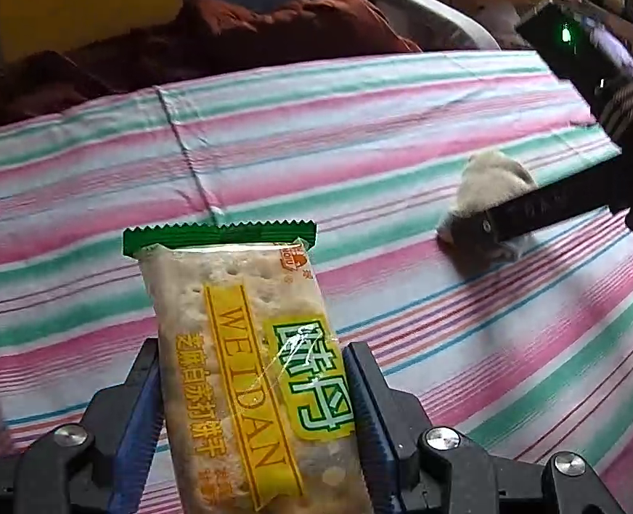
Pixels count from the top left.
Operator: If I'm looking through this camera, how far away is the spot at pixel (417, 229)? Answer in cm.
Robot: I'd say 28.0 centimetres.
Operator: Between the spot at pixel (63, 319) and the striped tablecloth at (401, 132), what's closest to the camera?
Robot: The spot at pixel (63, 319) sits closer.
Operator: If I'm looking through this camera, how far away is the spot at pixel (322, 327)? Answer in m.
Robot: Roughly 0.118 metres.
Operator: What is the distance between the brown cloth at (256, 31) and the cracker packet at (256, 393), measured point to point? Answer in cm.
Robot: About 53.8 centimetres apart.
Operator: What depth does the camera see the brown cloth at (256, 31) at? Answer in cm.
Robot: I'd say 52.7 centimetres.
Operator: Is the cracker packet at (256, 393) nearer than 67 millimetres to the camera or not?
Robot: no
